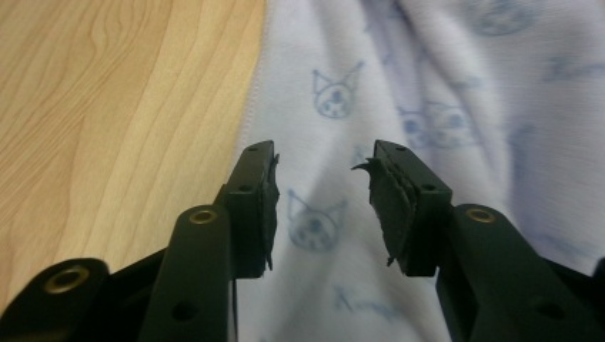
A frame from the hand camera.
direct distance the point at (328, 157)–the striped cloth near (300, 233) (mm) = no striped cloth in this image
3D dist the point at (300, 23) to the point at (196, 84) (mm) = 63
